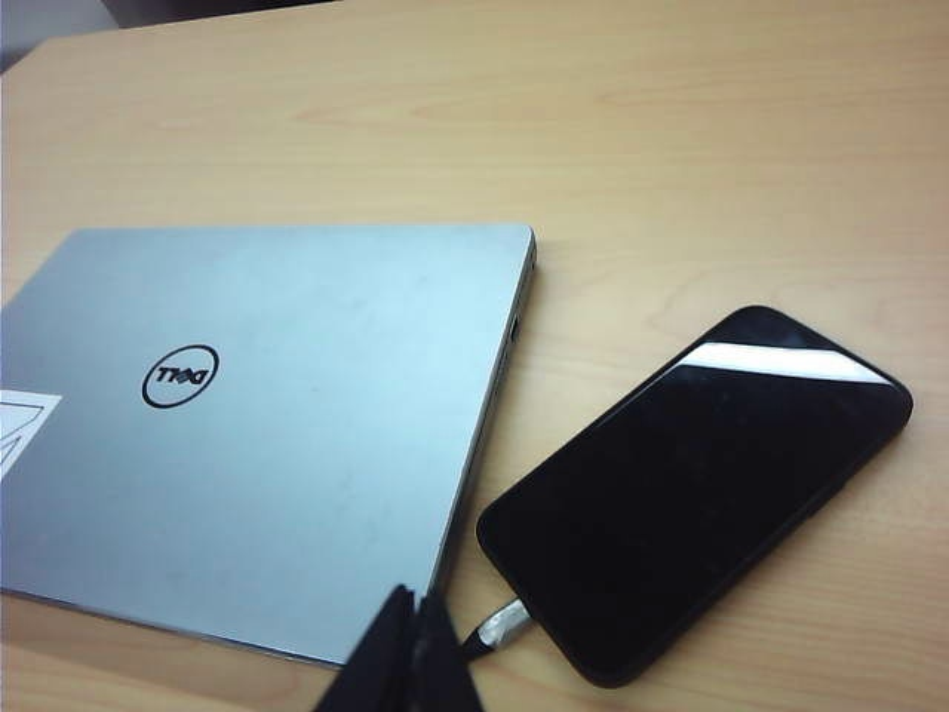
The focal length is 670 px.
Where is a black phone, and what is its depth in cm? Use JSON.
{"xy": [699, 490], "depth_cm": 24.8}
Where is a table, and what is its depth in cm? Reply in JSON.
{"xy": [712, 165], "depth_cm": 38.8}
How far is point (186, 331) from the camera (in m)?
0.360
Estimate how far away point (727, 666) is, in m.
0.221
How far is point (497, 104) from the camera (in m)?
0.484
